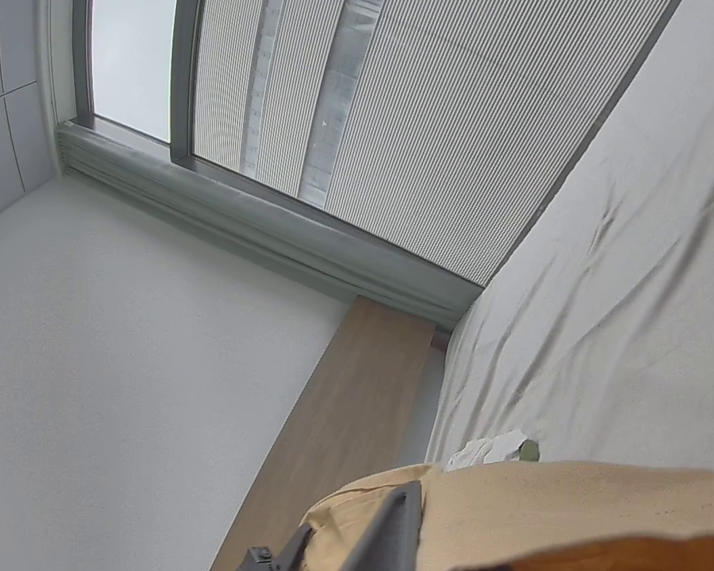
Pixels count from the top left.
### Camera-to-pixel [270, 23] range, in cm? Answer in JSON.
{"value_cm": 118.5}

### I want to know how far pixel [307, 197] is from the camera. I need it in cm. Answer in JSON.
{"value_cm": 162.5}

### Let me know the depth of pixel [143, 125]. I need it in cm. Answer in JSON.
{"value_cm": 179.1}

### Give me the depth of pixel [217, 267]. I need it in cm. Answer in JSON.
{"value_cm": 168.1}

